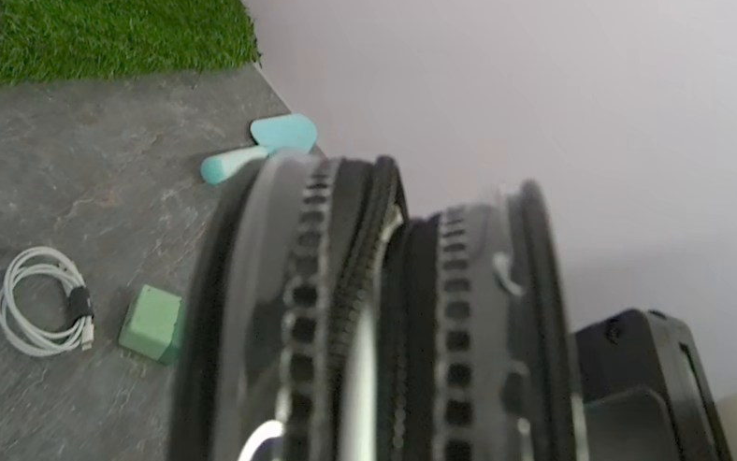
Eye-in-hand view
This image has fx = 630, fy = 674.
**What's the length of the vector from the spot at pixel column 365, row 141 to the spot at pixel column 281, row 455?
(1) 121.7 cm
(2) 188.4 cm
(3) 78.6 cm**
(3)

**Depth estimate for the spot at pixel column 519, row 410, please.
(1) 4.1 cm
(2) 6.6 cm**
(2)

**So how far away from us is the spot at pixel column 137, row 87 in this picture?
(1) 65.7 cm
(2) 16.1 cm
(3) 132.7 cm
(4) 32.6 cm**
(1)

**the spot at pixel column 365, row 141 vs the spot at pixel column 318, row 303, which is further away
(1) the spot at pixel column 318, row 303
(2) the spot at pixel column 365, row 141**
(2)

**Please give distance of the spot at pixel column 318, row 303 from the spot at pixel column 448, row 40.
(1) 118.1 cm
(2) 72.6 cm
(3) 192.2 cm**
(2)

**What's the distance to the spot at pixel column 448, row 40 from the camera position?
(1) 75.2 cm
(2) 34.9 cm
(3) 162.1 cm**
(1)

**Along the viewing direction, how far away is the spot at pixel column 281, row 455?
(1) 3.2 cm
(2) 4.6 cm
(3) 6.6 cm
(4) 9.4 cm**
(3)

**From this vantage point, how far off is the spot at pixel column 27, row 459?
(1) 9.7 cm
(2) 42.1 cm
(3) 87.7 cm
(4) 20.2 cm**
(2)

